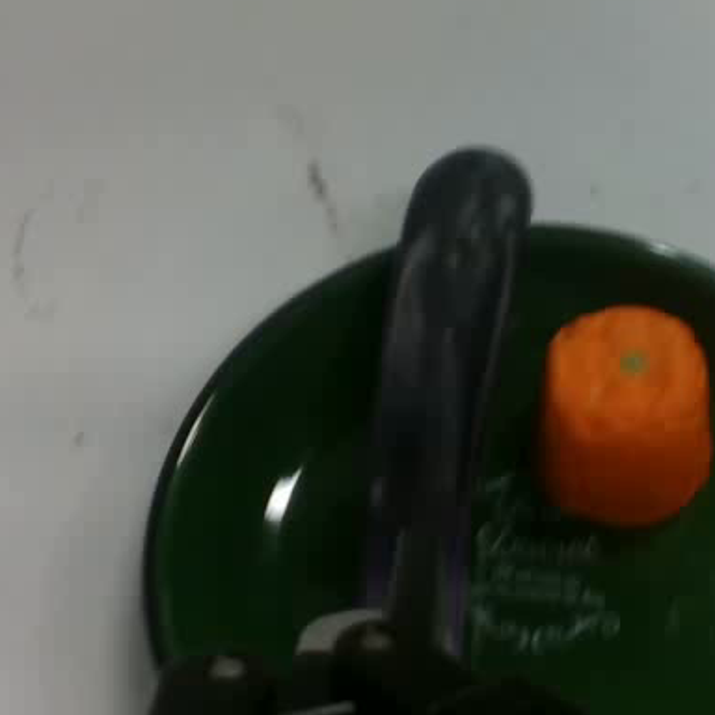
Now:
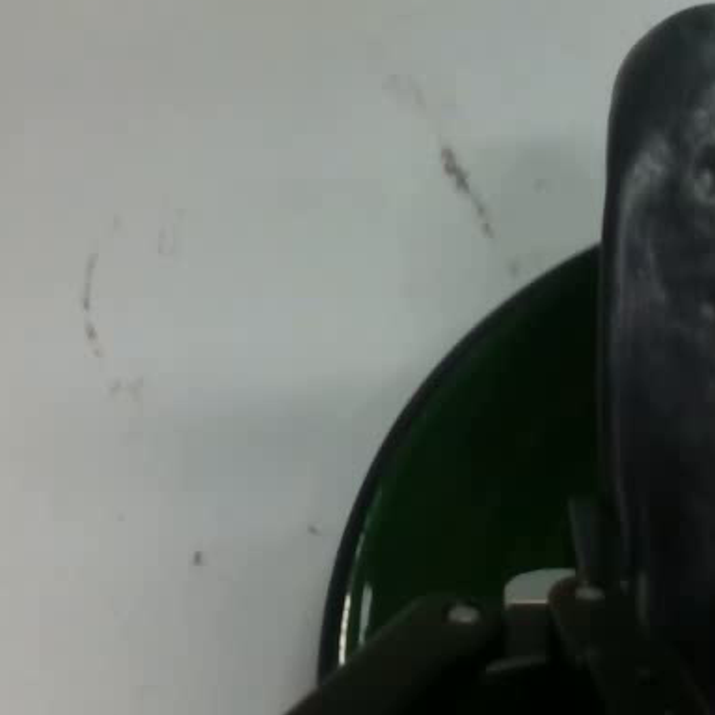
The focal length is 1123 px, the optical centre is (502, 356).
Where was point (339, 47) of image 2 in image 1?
[243, 77]
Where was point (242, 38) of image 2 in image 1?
[168, 60]
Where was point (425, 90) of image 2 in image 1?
[303, 118]
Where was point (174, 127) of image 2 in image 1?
[103, 124]
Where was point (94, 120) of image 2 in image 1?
[41, 110]
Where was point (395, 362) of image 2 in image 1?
[247, 318]
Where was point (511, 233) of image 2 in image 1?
[349, 233]
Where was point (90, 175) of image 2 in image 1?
[32, 153]
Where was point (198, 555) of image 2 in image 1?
[78, 441]
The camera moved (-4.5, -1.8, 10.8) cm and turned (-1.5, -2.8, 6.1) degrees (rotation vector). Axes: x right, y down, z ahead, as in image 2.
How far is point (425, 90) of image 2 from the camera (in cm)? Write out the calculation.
In image 1: (303, 118)
Lens distortion: small
Corrected for the turn = (303, 118) rotated by (1.5, 2.8, -6.1) degrees = (333, 109)
Shift in x = 333 - 425 = -92 px
Pixels from centre = 333 - 502 = -169 px
Depth = (focal length * move right - pixels from centre * move ahead) / shift = (1123 * (-4.5) - (-169) * 10.8) / (-92) = (-5053.5 - (-1825.2)) / (-92) = -3228.3 / (-92) = 35.1 cm
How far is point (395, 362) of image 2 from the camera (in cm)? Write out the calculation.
In image 1: (247, 318)
Lens distortion: small
Corrected for the turn = (247, 318) rotated by (1.5, 2.8, -6.1) degrees = (300, 313)
Shift in x = 300 - 395 = -95 px
Pixels from centre = 300 - 502 = -202 px
Depth = (focal length * move right - pixels from centre * move ahead) / shift = (1123 * (-4.5) - (-202) * 10.8) / (-95) = (-5053.5 - (-2181.6)) / (-95) = -2871.9 / (-95) = 30.2 cm
